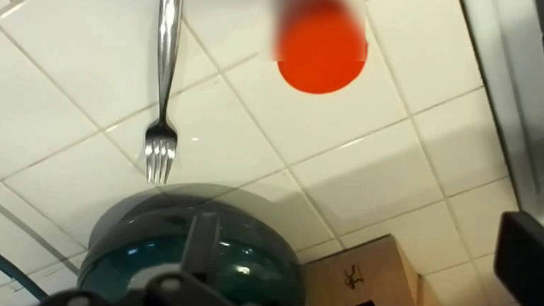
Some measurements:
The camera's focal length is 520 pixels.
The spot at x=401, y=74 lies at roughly 38.9 cm from the camera.
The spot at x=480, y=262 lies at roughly 55.1 cm from the camera.
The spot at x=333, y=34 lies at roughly 23.6 cm from the camera.
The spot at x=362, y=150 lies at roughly 43.7 cm from the camera.
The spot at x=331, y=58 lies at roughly 24.4 cm from the camera.
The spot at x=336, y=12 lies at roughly 23.5 cm from the camera.
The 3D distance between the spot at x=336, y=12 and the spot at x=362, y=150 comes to 21.7 cm.
